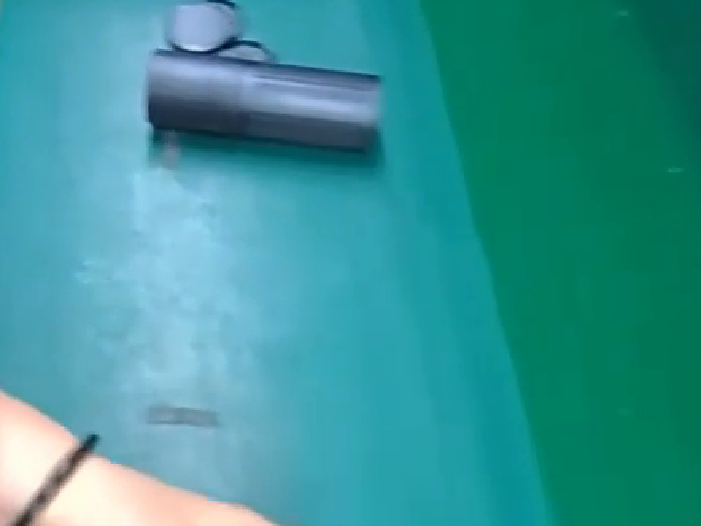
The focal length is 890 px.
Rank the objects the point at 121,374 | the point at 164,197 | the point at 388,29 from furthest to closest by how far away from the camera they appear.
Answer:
1. the point at 388,29
2. the point at 164,197
3. the point at 121,374

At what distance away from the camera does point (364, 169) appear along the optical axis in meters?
0.669

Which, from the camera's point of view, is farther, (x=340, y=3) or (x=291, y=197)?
(x=340, y=3)

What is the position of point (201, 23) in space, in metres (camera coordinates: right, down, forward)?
(-0.118, -0.190, 0.686)

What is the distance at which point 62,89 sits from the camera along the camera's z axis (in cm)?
66.4

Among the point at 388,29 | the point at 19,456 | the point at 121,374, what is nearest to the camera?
the point at 19,456

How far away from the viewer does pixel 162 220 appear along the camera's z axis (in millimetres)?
612

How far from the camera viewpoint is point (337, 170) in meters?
0.663

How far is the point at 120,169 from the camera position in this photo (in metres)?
0.636

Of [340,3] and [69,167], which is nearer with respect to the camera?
[69,167]

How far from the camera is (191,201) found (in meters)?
0.621

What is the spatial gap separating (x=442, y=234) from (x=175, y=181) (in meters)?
0.202

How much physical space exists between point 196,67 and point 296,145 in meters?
0.092

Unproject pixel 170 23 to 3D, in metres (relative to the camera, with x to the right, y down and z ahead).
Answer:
(-0.143, -0.193, 0.692)

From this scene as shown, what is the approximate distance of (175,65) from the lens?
61.9 cm

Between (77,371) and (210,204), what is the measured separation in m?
0.151

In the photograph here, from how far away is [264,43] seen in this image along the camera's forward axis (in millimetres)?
713

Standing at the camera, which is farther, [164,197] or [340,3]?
[340,3]

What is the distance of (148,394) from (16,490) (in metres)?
0.213

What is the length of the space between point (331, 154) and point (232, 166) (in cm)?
7.3

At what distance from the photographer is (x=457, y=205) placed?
692 mm

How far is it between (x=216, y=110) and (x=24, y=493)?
343mm

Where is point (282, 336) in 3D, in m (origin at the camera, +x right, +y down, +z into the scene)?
(-0.046, 0.048, 0.590)
